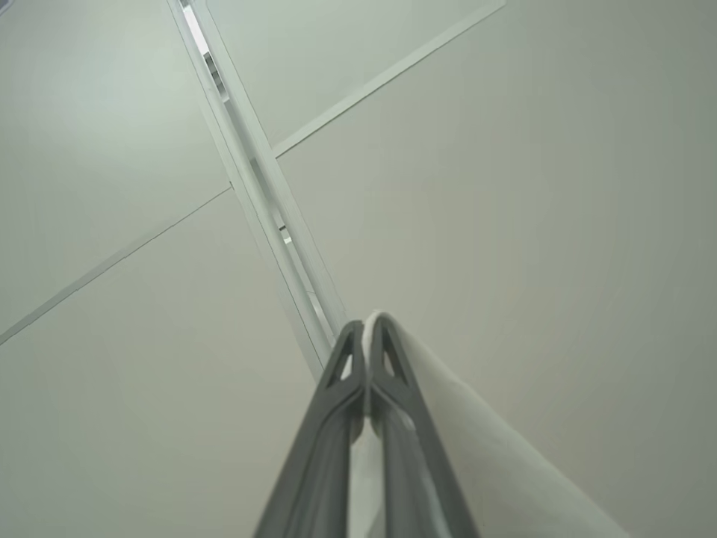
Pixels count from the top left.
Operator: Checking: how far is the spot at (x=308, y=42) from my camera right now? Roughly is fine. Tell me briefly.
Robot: That's 527 mm.
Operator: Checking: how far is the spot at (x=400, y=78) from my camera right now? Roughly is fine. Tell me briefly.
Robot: That's 481 mm.
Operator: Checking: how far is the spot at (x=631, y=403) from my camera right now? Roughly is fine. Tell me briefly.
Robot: That's 362 mm.
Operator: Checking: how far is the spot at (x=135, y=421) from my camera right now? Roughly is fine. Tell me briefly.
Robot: That's 507 mm.
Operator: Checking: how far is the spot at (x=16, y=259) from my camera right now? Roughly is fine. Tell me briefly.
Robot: That's 579 mm.
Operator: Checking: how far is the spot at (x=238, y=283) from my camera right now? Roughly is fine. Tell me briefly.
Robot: That's 501 mm.
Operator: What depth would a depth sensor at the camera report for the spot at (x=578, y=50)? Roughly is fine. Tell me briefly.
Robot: Depth: 426 mm.
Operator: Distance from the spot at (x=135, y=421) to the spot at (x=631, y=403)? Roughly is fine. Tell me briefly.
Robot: I'd say 608 mm.
